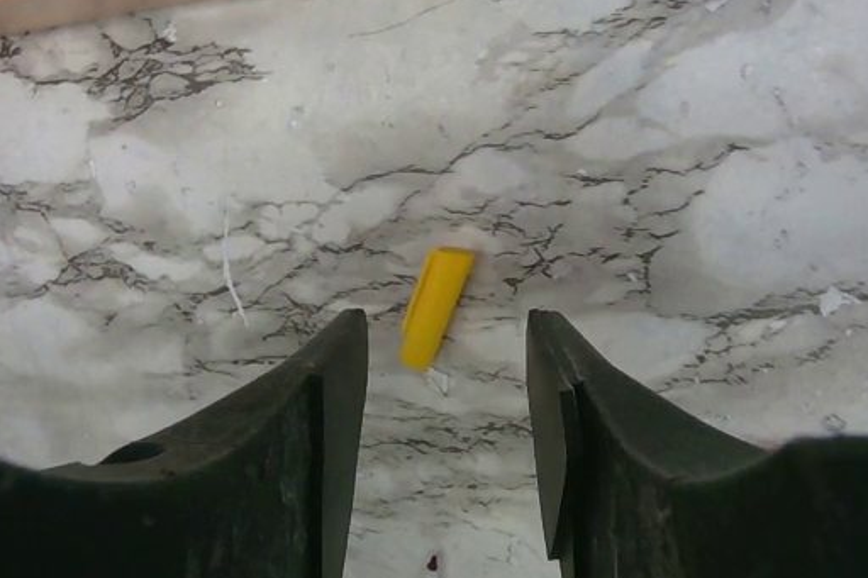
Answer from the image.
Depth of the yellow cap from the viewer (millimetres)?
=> 206 mm
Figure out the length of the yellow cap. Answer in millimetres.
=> 41 mm
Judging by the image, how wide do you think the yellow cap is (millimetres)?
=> 13 mm
